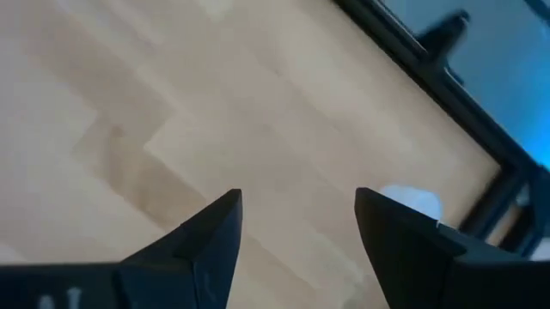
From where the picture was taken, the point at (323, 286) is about 0.292 m away.
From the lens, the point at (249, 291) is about 0.281 m away.
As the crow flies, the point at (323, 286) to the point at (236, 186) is 0.139 m.
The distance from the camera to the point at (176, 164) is 0.271 m.
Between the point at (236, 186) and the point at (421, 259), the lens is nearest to the point at (421, 259).
